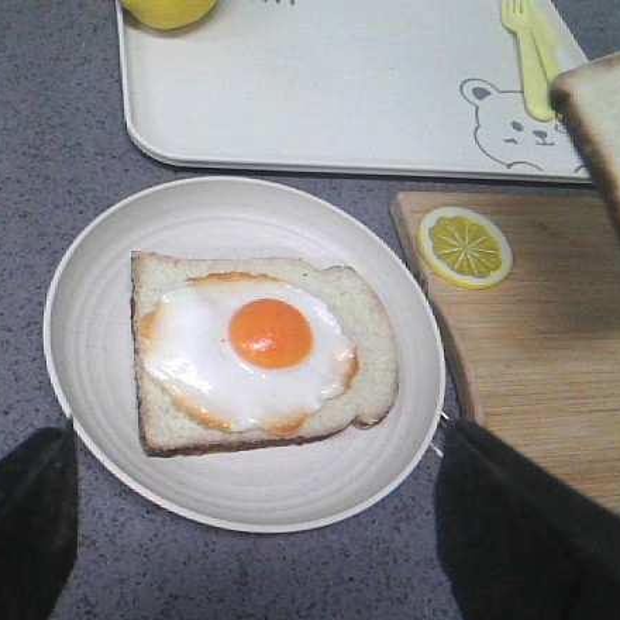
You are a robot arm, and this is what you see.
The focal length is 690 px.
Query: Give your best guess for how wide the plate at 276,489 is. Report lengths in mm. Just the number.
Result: 196
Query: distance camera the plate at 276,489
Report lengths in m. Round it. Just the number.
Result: 0.32
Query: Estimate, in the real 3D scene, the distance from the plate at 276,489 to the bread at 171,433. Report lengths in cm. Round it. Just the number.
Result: 6
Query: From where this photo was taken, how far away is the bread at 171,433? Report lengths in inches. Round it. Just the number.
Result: 12
